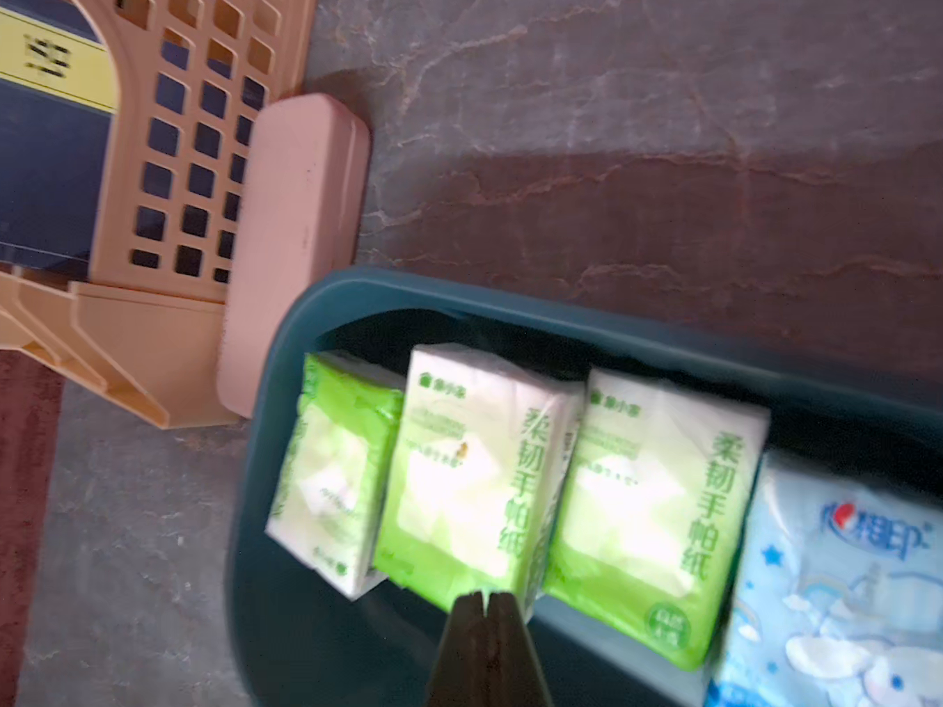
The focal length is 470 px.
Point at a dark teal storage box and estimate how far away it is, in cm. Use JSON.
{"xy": [335, 658], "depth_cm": 19.6}
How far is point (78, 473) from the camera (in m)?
0.418
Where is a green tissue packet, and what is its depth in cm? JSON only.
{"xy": [655, 496], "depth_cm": 14.0}
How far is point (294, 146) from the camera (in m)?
0.244
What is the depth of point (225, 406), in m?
0.264
